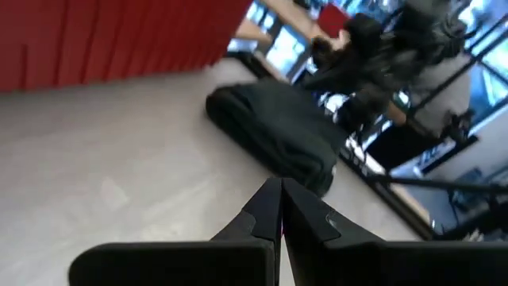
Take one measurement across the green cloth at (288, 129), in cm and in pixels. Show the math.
Real span ≈ 24.4 cm
Edge pixels: (232, 86), (334, 165)
Apparent span = √((334 − 232)² + (165 − 86)²) = 129 px
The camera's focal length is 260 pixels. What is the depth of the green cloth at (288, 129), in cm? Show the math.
Distance = focal length × real span ÷ apparent span = 260 × 24.4 ÷ 129 = 49.2 cm
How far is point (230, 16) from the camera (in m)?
0.48
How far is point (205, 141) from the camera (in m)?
0.42
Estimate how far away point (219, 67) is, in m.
0.66
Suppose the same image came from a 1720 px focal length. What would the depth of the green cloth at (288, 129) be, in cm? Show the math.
Distance = focal length × real span ÷ apparent span = 1720 × 24.4 ÷ 129 = 325.3 cm
